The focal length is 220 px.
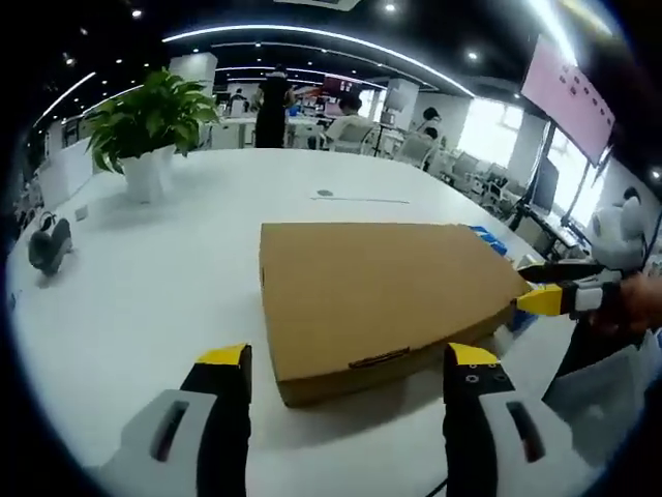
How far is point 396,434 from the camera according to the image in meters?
0.141

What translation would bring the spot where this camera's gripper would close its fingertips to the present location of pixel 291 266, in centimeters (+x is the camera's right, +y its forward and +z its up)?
(-3.6, 3.4, 4.0)

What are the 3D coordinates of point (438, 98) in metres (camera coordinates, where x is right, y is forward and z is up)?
(2.650, 4.616, 4.299)

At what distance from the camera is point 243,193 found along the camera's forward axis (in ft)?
1.540

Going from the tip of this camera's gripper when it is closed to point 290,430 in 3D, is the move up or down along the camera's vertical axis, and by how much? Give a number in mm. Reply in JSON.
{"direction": "down", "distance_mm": 98}

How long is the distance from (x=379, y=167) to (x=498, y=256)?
0.769m

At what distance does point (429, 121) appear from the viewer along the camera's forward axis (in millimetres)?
2755

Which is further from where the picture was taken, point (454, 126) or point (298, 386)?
point (454, 126)

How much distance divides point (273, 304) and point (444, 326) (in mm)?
117

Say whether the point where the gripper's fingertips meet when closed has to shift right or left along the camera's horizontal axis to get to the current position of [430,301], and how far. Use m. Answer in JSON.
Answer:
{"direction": "right", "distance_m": 0.069}

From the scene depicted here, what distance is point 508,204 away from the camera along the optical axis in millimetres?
3143

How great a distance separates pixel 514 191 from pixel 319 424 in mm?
4569

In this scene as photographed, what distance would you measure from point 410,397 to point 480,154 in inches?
209.03

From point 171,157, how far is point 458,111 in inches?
239.44

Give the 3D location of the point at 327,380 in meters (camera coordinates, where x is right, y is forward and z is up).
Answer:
(-0.009, 0.104, -0.070)

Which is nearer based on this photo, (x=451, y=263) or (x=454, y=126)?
(x=451, y=263)

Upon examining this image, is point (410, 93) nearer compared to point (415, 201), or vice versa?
point (415, 201)

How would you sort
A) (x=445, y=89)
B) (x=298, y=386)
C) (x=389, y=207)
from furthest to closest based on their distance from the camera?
(x=445, y=89) → (x=389, y=207) → (x=298, y=386)

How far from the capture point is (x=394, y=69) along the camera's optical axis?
4141 millimetres

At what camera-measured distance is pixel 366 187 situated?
0.629 metres

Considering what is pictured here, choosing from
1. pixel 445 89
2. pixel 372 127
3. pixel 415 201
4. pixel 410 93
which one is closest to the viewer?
pixel 415 201

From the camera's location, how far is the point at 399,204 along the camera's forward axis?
0.572 m

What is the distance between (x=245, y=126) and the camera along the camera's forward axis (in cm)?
248.7

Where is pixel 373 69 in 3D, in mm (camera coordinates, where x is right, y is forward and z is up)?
(868, 4649, 5252)

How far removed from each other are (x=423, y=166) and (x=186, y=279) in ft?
11.157

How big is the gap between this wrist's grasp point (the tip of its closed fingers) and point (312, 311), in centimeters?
2.2

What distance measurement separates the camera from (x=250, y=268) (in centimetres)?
28.0
